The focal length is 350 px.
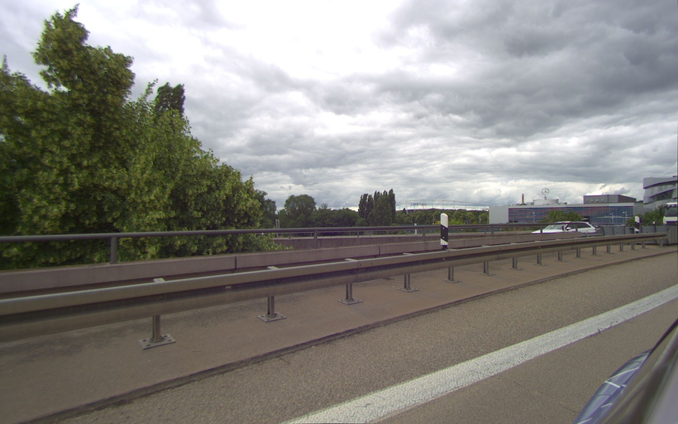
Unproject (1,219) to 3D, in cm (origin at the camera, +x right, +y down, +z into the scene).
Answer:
(-613, 20, 646)

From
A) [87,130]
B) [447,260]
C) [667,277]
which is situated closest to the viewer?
[447,260]

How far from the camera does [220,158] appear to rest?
28.7 feet

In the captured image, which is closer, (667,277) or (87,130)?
(87,130)

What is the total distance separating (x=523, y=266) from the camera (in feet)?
27.9

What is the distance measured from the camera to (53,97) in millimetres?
6604

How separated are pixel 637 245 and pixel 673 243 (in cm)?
444

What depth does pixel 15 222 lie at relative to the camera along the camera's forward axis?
650cm

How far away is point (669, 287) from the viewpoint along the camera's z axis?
689 cm

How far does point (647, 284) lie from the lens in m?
7.10

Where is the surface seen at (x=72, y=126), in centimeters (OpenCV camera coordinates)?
(-498, -149, 666)

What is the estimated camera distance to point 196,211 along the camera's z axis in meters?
7.58

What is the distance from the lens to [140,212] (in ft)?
21.5

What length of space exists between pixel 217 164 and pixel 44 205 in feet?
12.8

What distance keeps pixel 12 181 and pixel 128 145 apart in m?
2.22

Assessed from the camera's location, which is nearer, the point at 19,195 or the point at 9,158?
the point at 19,195

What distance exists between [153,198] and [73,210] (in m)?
1.55

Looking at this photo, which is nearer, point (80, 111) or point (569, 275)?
point (80, 111)

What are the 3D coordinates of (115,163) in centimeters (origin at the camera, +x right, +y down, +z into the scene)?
(-463, -91, 741)

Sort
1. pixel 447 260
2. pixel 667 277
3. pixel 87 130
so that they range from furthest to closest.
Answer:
pixel 667 277 > pixel 87 130 > pixel 447 260

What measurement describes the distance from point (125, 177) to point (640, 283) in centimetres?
1048

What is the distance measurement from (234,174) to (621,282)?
29.1 ft

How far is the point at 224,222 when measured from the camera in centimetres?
849
